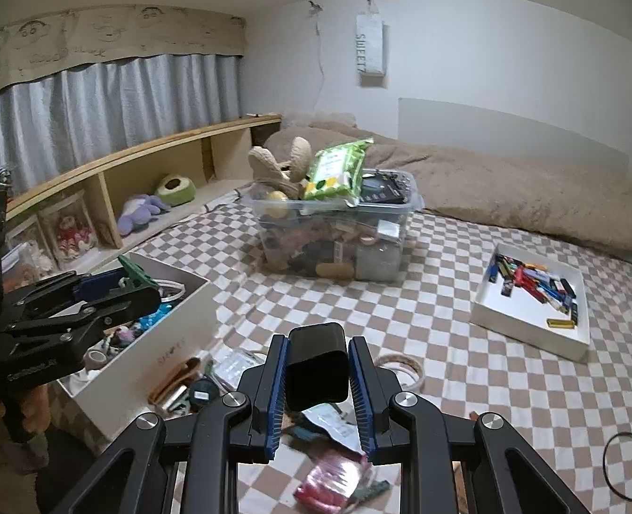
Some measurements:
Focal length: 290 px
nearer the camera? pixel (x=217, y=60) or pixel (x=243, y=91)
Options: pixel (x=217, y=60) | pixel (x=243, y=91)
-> pixel (x=217, y=60)
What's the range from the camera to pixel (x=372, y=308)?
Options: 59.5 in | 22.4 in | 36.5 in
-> 22.4 in
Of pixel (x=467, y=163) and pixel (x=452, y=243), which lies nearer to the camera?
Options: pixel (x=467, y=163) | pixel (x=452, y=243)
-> pixel (x=452, y=243)
